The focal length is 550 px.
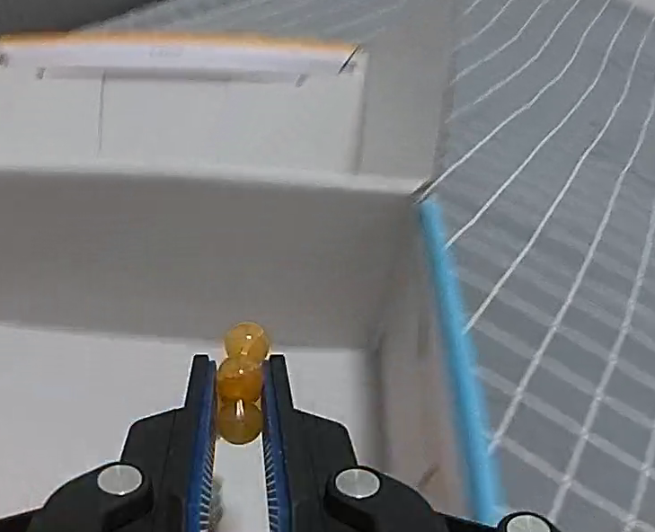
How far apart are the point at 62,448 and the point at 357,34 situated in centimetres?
66.9

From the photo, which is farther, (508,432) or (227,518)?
(508,432)

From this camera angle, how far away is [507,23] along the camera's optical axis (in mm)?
830

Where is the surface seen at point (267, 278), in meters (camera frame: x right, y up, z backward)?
(-0.030, -0.006, -0.276)

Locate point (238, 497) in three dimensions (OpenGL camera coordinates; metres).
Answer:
(-0.040, -0.113, -0.252)

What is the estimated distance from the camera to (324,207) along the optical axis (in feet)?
0.806

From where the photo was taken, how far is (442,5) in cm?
24.1

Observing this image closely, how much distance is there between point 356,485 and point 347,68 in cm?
42.6

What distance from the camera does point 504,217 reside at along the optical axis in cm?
45.5

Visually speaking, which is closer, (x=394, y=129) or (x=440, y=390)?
(x=440, y=390)

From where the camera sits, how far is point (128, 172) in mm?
229

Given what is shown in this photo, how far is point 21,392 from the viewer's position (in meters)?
0.271

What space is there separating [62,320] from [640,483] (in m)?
0.360

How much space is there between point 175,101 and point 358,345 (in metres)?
0.264

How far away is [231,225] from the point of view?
0.825 ft

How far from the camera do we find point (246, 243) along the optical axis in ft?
0.849

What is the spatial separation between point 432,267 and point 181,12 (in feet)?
2.283

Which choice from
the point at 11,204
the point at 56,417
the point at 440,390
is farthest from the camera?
the point at 56,417

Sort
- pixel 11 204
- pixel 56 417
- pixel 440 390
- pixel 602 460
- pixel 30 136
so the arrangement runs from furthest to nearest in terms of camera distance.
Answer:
1. pixel 30 136
2. pixel 602 460
3. pixel 56 417
4. pixel 11 204
5. pixel 440 390

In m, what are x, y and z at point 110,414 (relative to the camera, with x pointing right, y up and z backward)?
(-0.114, -0.081, -0.272)

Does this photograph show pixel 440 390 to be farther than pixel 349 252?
No

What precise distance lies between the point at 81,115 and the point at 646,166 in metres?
0.615

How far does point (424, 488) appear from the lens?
0.661 feet
